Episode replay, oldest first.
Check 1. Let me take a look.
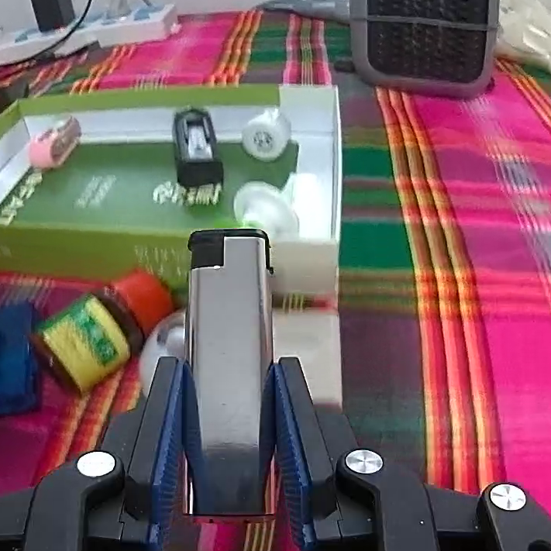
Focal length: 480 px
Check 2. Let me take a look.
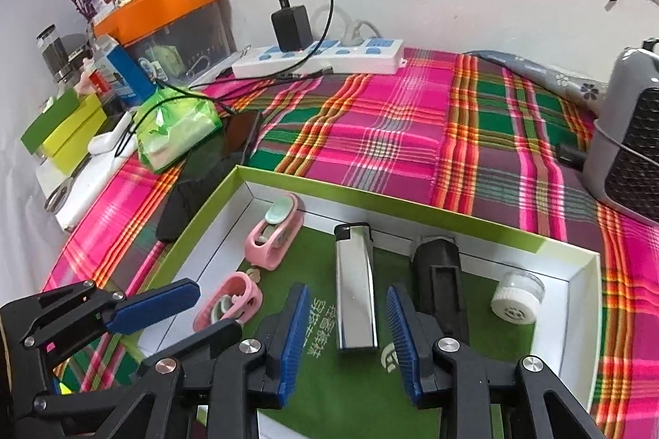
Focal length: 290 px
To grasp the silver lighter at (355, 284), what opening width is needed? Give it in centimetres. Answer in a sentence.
The silver lighter at (355, 284) is roughly 2.0cm across.
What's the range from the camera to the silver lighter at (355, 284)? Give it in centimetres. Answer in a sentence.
In camera coordinates, the silver lighter at (355, 284) has a depth of 15.1cm.
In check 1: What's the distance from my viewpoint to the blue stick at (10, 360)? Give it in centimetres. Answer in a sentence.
From where the picture was taken, the blue stick at (10, 360) is about 18.2cm away.
